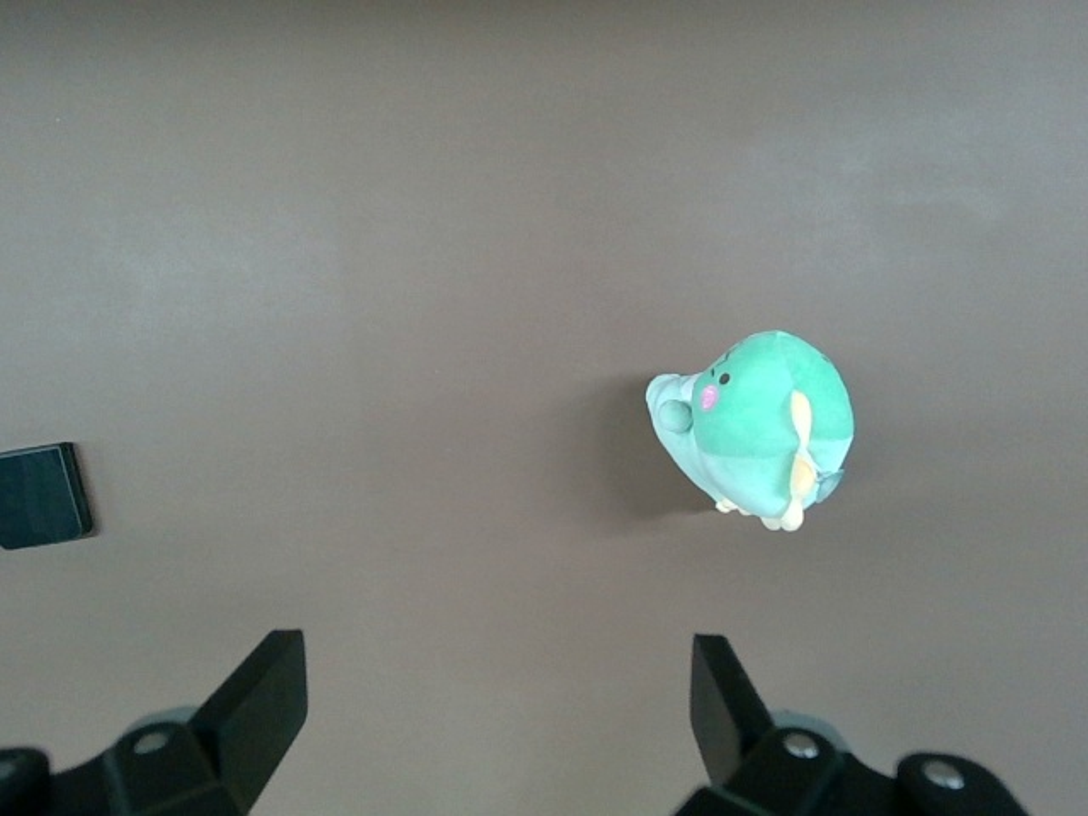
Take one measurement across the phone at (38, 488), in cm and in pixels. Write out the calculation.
True size ≈ 8.5 cm
Edge pixels: (32, 447), (48, 543)
Size in the image = sqrt((48 - 32)^2 + (543 - 447)^2) = 97 px
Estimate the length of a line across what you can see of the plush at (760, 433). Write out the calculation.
True size ≈ 12.1 cm
Edge pixels: (726, 354), (800, 524)
Size in the image = sqrt((800 - 726)^2 + (524 - 354)^2) = 185 px
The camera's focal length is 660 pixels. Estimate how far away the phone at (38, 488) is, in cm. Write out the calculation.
Distance = focal length * true size / size in the image = 660 * 8.5 / 97 = 57.8 cm
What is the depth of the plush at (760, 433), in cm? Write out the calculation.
Distance = focal length * true size / size in the image = 660 * 12.1 / 185 = 43.2 cm
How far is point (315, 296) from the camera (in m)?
0.56
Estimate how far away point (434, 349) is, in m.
0.57
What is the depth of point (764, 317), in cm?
58.0
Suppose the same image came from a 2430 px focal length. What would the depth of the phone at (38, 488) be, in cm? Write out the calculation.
Distance = focal length * true size / size in the image = 2430 * 8.5 / 97 = 212.9 cm
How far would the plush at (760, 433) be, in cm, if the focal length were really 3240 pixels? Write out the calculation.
Distance = focal length * true size / size in the image = 3240 * 12.1 / 185 = 211.9 cm
